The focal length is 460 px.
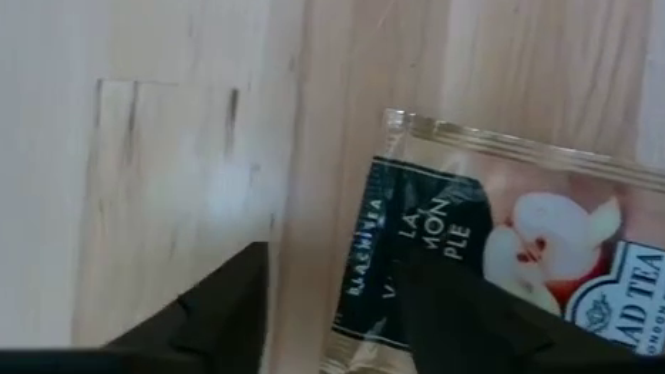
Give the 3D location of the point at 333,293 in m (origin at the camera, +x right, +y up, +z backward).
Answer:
(0.000, -0.024, -0.103)

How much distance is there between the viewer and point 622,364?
0.045 metres

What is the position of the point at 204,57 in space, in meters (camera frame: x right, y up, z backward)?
(-0.029, 0.029, -0.100)

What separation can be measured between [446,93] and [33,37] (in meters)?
0.095

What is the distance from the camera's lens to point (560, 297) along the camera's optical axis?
9.8 cm

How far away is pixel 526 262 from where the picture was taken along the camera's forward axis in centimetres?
9.8

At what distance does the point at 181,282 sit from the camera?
0.342ft

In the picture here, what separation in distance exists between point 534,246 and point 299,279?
0.049 metres

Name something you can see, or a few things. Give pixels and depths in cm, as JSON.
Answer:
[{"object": "pale tea sachet", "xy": [547, 265], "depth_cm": 9.8}]

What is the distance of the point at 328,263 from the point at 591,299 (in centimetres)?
5.4

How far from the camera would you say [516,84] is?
0.320ft

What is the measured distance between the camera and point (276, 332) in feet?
0.341

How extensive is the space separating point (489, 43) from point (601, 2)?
23 millimetres

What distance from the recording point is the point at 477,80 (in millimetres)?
98

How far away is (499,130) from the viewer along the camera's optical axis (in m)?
0.098
